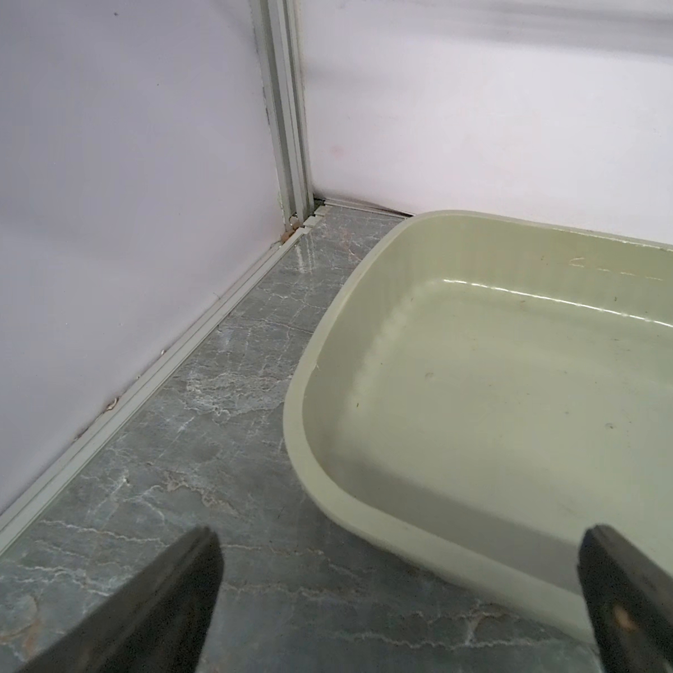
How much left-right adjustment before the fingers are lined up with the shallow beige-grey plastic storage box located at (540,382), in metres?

right by 0.106 metres

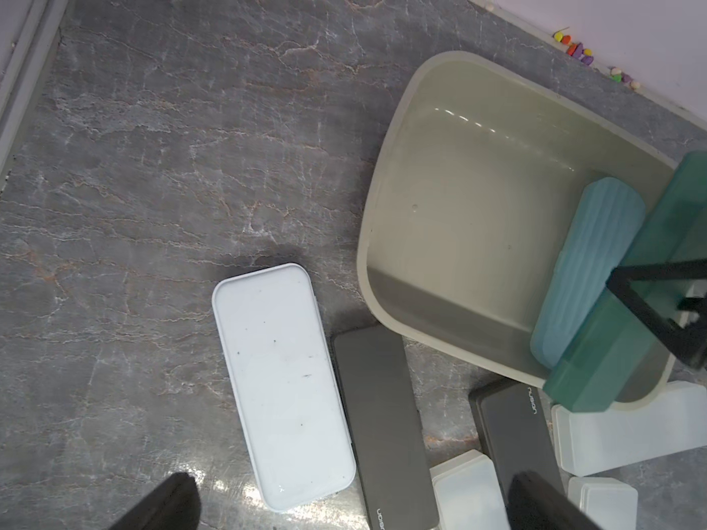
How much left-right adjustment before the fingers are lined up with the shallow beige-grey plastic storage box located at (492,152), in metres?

right by 0.167 metres

